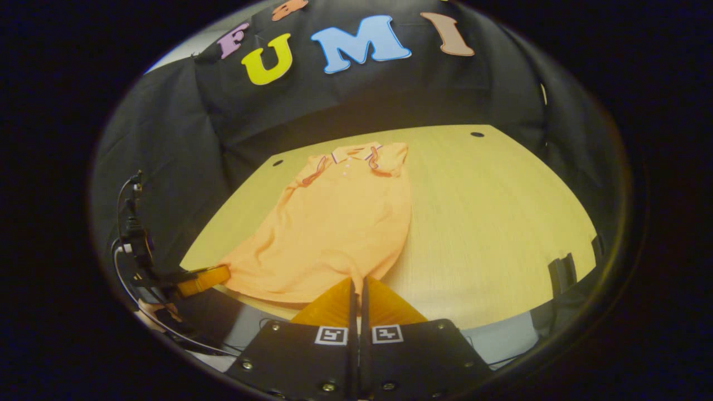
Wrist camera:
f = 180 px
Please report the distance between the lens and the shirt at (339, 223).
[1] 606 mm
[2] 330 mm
2

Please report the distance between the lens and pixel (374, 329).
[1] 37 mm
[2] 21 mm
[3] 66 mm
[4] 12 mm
3

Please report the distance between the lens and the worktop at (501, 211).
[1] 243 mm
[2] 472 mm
1

